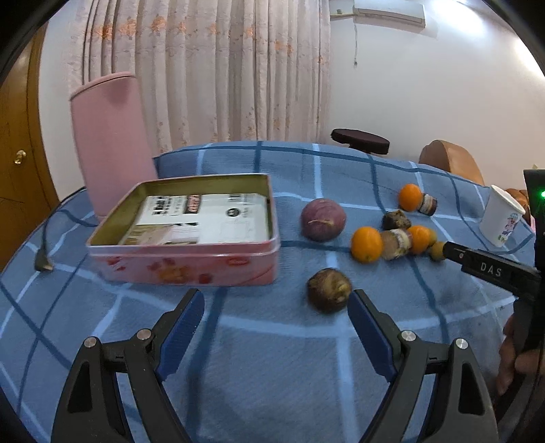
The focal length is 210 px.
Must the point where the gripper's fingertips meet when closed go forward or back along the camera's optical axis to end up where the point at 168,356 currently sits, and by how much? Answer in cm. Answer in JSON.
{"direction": "back", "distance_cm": 6.7}

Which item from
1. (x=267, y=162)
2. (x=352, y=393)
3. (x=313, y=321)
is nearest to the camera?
(x=352, y=393)

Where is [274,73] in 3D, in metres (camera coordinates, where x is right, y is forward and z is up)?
(0.000, 1.265, 1.244)

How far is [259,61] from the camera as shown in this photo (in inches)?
42.31

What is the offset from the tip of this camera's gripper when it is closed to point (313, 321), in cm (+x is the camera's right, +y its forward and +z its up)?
(3.2, 2.7, -3.5)

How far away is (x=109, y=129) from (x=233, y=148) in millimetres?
225

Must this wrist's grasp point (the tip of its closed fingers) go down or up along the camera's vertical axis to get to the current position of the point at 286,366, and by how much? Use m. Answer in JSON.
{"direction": "down", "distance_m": 0.058}

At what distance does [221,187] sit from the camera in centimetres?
29.0

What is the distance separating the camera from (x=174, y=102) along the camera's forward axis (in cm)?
82.6

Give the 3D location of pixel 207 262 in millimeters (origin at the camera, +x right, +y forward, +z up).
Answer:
(-55, 169, -23)

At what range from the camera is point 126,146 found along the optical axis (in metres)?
0.234

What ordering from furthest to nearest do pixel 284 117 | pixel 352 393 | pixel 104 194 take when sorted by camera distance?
pixel 284 117 → pixel 104 194 → pixel 352 393

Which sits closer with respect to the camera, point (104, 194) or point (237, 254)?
point (237, 254)

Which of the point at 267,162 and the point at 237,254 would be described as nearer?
the point at 237,254

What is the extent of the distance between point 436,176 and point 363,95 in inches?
90.02

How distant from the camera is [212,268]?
173 millimetres

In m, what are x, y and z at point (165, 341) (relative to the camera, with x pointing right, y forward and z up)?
(-0.042, 0.065, -0.041)

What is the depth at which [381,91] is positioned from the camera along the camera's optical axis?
1.761m

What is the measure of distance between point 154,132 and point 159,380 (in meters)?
1.072

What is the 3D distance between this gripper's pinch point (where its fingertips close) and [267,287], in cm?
5.9

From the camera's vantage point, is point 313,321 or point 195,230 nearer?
point 313,321

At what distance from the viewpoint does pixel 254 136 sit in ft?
4.314

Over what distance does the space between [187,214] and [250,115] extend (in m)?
1.202

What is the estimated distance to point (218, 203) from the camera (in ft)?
0.963

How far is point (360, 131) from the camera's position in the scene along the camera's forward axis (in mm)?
2055

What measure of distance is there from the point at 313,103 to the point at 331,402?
234.6cm

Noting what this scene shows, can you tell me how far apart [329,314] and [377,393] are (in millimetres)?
79
